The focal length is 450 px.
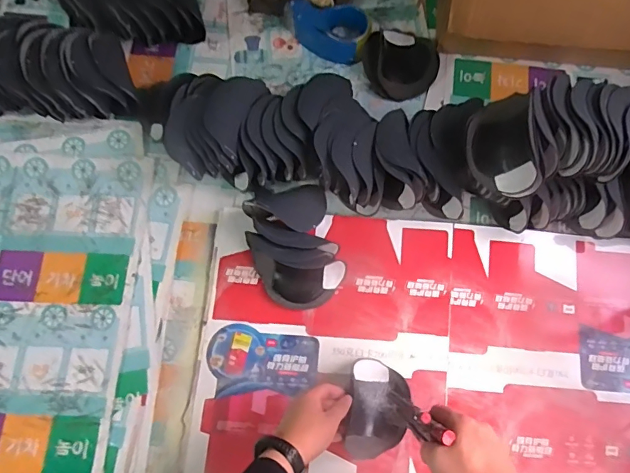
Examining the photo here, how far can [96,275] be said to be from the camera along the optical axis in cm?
79.7

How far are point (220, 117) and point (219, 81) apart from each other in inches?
3.15

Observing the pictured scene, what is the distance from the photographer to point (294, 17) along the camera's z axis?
36.71 inches

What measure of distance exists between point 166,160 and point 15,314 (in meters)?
0.35

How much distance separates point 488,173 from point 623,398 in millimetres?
421

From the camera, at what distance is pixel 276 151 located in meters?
0.77

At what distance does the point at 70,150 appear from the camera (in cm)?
89.0

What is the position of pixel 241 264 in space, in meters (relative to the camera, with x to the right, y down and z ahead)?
(-0.122, 0.048, 0.779)

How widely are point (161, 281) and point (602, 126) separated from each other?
2.367 feet

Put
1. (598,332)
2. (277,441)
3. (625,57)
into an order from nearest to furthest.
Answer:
(277,441), (598,332), (625,57)

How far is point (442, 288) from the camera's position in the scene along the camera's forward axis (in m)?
0.74

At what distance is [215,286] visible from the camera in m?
0.77

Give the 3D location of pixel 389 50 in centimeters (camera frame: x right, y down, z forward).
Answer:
(14.2, -34.3, 86.9)

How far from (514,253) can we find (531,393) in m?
0.23

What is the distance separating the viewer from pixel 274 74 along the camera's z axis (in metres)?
0.94

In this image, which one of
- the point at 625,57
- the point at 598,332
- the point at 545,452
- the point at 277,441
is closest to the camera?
the point at 277,441

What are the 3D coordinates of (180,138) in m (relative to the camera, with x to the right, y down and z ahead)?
(-0.212, -0.154, 0.773)

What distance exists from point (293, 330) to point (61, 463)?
0.40 metres

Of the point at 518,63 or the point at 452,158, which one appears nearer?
the point at 452,158

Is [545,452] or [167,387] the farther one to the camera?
[167,387]

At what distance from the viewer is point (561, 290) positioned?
28.90 inches

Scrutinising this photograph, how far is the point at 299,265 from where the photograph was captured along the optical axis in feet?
2.32

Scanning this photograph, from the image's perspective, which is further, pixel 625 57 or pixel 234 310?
pixel 625 57
